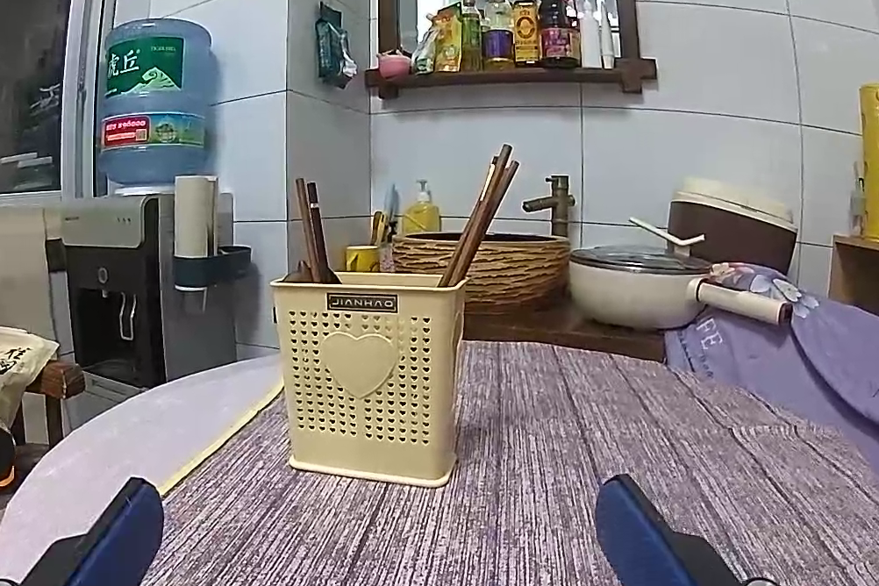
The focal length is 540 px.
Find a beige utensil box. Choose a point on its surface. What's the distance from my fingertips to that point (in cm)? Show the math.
Where the fingertips would meet: at (381, 471), depth: about 12.9 cm
Beige utensil box: at (369, 348), depth: about 39.3 cm
Forward = object depth - fingertip depth = 39.3 - 12.9 = 26.4 cm
Right of the fingertips: about -0.6 cm
Down from the fingertips: about -1.8 cm
Total distance = sqrt(forward^2 + right^2 + down^2) = sqrt(26.4^2 + (-0.6)^2 + (-1.8)^2) = 26.5 cm
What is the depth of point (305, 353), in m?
0.41
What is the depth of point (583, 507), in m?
0.36
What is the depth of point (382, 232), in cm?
145.2
